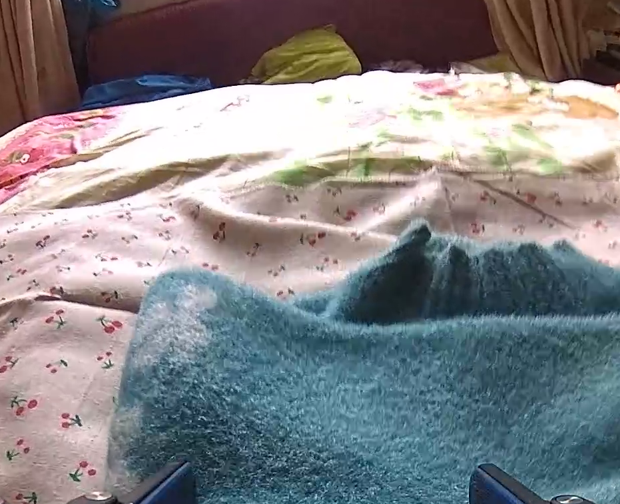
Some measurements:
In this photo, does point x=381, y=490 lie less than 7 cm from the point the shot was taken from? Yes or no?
No.
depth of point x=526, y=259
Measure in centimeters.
Somewhere near 25.6 cm.
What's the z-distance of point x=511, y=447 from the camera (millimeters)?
Maybe 161 mm.
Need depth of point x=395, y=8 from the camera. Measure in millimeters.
About 1746 mm.
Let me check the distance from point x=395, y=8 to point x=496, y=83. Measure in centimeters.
That's roughly 110.3 cm.
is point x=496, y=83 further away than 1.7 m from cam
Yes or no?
No.
